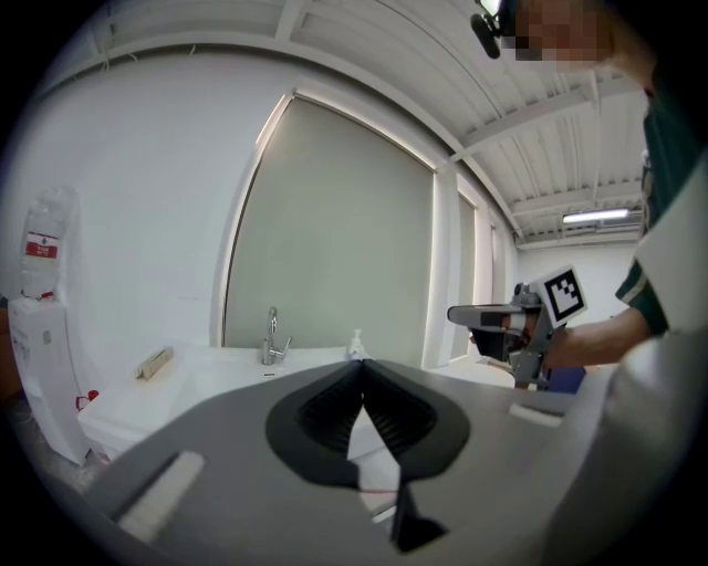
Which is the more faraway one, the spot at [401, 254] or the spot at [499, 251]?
the spot at [499, 251]

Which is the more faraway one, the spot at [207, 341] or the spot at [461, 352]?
the spot at [461, 352]

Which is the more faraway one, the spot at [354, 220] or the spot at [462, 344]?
the spot at [462, 344]

